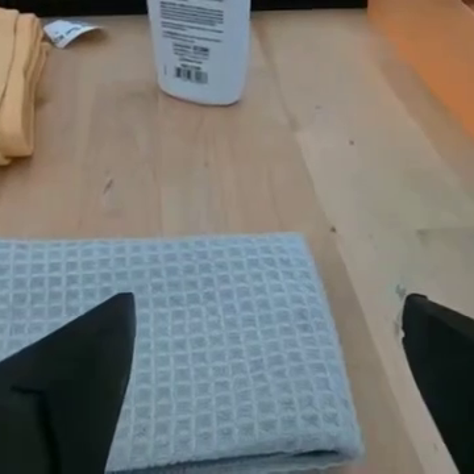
Query: In the image, should the grey cloth located at <237, 407> move up or down to reach the white bottle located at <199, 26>?
Result: up
Query: Moving the white bottle so it sits at the grey cloth located at <237, 407>: farther from the camera, or closer to the camera?
Result: closer
Query: Would you say my fingertips are to the left of the white bottle?
Result: no
